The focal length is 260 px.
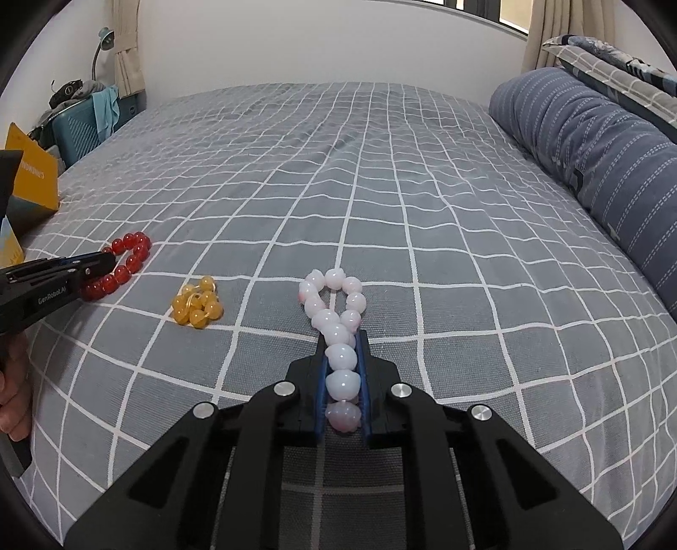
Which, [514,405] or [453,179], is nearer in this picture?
[514,405]

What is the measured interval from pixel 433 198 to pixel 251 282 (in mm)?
202

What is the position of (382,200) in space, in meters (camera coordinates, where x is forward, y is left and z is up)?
(0.242, -0.036, 0.072)

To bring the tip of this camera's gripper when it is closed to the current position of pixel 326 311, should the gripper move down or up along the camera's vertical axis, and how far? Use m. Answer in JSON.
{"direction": "up", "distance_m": 0.019}

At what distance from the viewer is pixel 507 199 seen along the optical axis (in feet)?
0.918

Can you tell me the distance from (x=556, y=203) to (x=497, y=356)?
1.172 feet

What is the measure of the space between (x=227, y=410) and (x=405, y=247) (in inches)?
6.10

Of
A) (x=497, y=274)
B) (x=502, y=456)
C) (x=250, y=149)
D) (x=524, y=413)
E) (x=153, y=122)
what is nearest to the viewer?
(x=502, y=456)

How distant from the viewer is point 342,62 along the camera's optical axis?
0.706 metres

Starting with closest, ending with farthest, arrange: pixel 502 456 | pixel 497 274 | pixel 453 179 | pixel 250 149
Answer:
pixel 502 456 → pixel 497 274 → pixel 453 179 → pixel 250 149

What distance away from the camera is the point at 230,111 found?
597 millimetres

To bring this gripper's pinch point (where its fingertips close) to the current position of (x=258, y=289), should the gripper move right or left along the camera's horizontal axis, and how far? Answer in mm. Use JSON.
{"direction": "left", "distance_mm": 52}

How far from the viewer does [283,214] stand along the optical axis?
0.211m

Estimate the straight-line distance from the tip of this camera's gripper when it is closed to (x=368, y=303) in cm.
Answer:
2.8

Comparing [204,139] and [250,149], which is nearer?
[250,149]

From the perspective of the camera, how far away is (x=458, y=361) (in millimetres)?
117

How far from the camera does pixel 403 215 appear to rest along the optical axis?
0.222 metres

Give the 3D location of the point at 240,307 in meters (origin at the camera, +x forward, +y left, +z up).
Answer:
(0.135, 0.058, -0.018)

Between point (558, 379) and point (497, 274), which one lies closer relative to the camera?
point (558, 379)

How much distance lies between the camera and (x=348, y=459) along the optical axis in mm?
83

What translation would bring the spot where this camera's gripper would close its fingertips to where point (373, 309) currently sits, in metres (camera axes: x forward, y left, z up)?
(0.010, -0.014, 0.018)

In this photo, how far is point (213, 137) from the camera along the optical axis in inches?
17.34

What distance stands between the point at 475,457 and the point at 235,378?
0.101m

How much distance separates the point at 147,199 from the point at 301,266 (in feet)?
0.819

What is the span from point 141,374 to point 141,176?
1.241 feet

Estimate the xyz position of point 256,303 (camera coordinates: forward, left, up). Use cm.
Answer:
(13.8, 5.0, -1.5)

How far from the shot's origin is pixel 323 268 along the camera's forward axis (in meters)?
0.162
